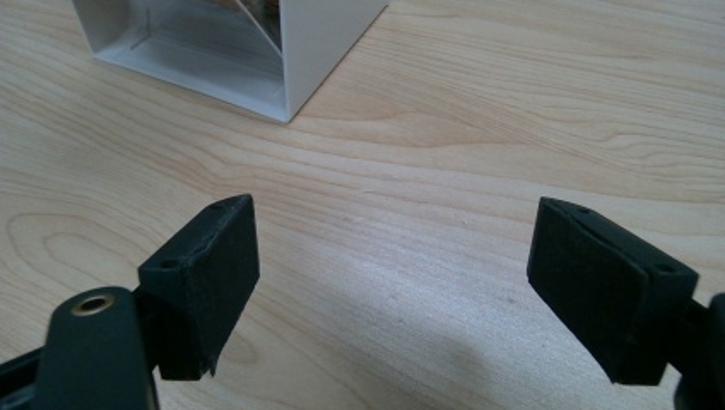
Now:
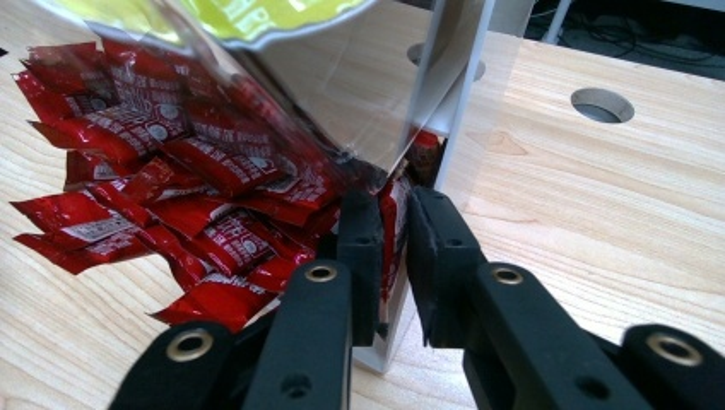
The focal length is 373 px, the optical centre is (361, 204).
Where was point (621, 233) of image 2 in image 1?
[539, 20]
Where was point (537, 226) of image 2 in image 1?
[457, 19]
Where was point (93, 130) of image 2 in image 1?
out of view
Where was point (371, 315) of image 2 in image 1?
on the gripper
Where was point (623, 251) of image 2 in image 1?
[538, 33]
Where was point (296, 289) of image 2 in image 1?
on the gripper
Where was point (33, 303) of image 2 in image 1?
out of view
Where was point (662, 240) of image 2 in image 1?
[578, 24]
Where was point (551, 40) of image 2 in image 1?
out of view
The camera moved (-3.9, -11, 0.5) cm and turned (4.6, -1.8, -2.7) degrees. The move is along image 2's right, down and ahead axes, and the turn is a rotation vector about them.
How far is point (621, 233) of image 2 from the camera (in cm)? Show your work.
In image 1: (539, 20)
Lens distortion: small
Corrected for the turn = (539, 20) rotated by (-4.6, 1.8, 2.7) degrees = (555, 62)
Shift in y = 62 - 233 = -171 px
Pixels from centre = 62 - 204 = -142 px
Depth = (focal length * move down - pixels from centre * move ahead) / shift = (373 * (-11) - (-142) * 0.5) / (-171) = (-4103 - (-71)) / (-171) = -4032 / (-171) = 23.6 cm
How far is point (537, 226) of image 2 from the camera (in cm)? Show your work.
In image 1: (457, 19)
Lens distortion: small
Corrected for the turn = (457, 19) rotated by (-4.6, 1.8, 2.7) degrees = (474, 58)
Shift in y = 58 - 226 = -168 px
Pixels from centre = 58 - 204 = -146 px
Depth = (focal length * move down - pixels from centre * move ahead) / shift = (373 * (-11) - (-146) * 0.5) / (-168) = (-4103 - (-73)) / (-168) = -4030 / (-168) = 24.0 cm
